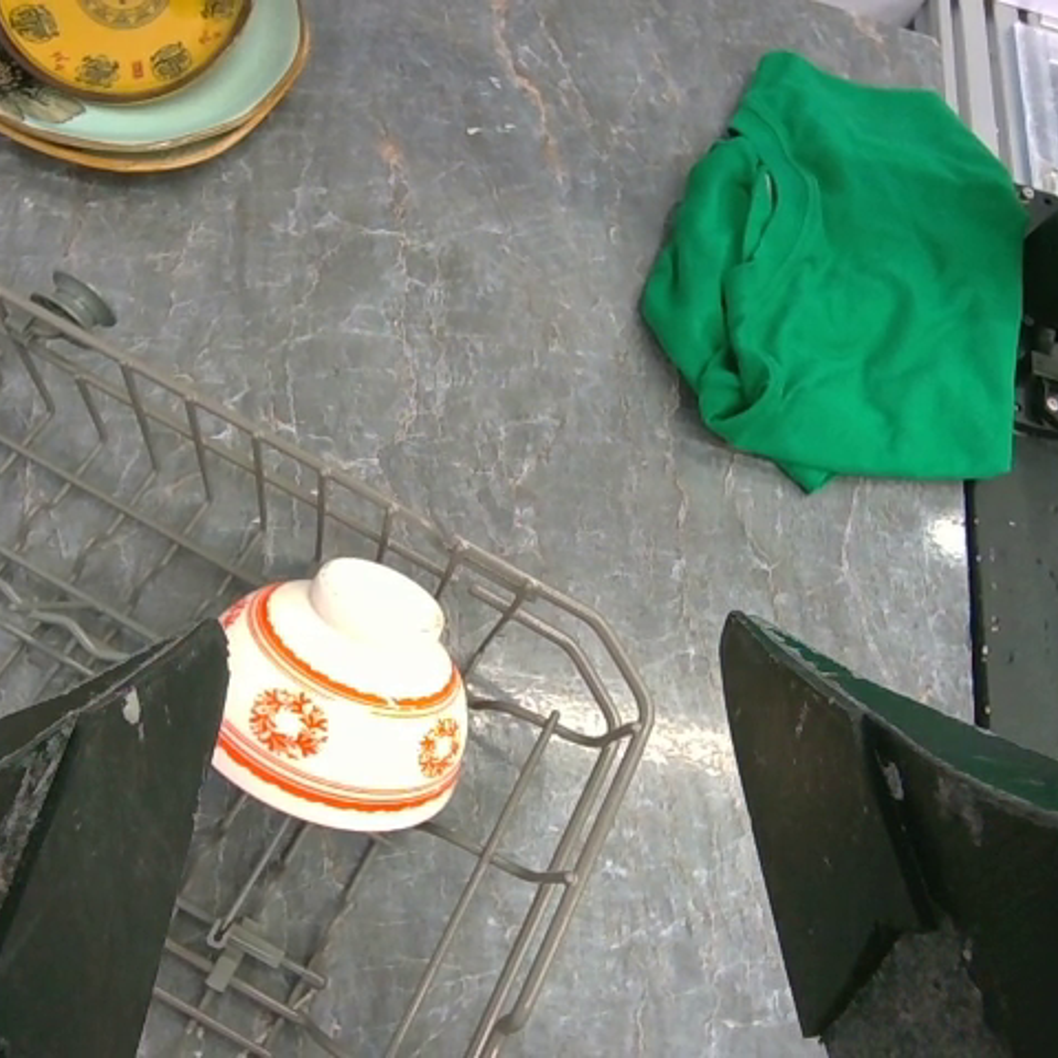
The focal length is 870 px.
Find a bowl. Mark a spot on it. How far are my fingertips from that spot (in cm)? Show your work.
Where the fingertips would meet: at (472, 640), depth ≈ 14.9 cm
Bowl: at (342, 702), depth ≈ 28.3 cm
Forward = object depth - fingertip depth = 28.3 - 14.9 = 13.4 cm
Right of the fingertips ≈ -4.4 cm
Down from the fingertips ≈ 3.7 cm
Total distance = sqrt(forward^2 + right^2 + down^2) = sqrt(13.4^2 + (-4.4)^2 + 3.7^2) = 14.6 cm
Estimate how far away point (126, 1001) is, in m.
0.108
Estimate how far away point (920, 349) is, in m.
0.495
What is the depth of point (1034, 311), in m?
0.522
